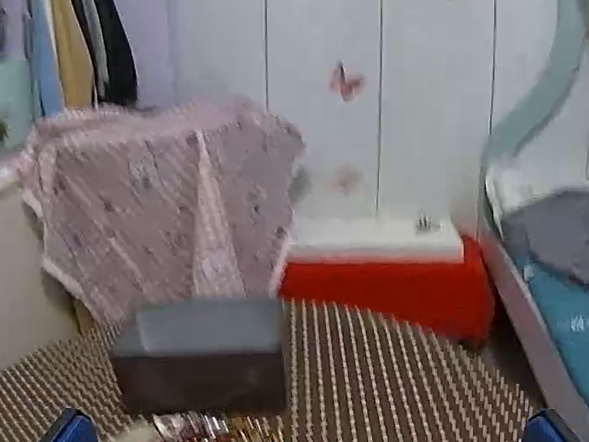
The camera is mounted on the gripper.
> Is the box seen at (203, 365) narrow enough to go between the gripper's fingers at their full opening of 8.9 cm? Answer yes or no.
No.
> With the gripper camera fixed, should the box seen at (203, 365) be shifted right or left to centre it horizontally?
Right.
